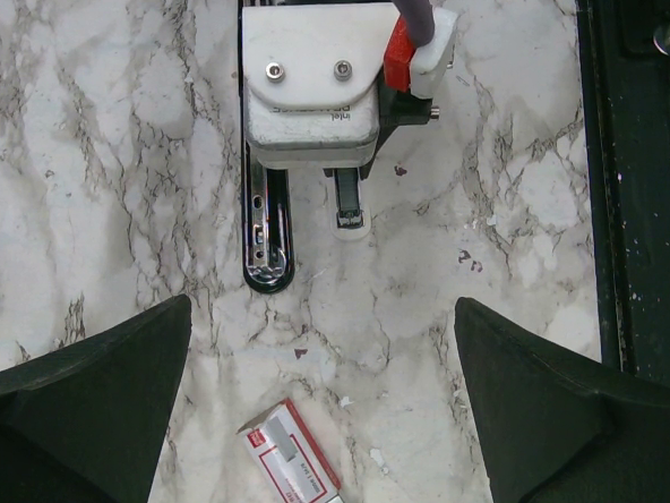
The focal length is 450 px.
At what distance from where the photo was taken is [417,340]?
0.311m

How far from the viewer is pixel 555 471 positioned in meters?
0.080

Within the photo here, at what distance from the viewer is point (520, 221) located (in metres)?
0.322

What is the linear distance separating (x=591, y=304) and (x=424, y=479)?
6.60 inches

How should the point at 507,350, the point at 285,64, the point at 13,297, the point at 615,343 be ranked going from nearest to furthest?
the point at 507,350
the point at 285,64
the point at 615,343
the point at 13,297

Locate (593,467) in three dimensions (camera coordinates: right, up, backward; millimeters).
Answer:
(40, -34, -68)

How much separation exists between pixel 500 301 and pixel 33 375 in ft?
0.945

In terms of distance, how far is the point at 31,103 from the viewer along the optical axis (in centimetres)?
36.6

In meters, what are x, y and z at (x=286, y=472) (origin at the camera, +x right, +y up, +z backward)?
(-0.031, -0.142, -0.283)

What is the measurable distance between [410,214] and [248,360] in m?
0.158

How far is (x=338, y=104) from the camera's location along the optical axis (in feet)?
0.434

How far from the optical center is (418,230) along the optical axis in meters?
0.325

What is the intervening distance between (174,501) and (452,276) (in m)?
0.247

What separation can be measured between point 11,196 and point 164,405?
318mm

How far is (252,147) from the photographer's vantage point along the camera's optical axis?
0.139 meters

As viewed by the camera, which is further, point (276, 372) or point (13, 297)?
point (13, 297)

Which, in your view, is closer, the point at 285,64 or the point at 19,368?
the point at 19,368

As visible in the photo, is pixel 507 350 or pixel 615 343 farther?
pixel 615 343

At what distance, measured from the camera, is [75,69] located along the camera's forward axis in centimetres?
36.9

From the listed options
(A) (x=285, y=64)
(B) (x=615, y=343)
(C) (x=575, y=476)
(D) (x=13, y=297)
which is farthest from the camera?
(D) (x=13, y=297)

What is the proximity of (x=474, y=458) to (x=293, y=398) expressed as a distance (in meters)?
0.129

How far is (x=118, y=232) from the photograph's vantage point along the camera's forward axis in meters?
0.341

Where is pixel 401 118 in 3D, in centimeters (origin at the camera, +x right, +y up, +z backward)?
(2.0, 4.1, -13.7)
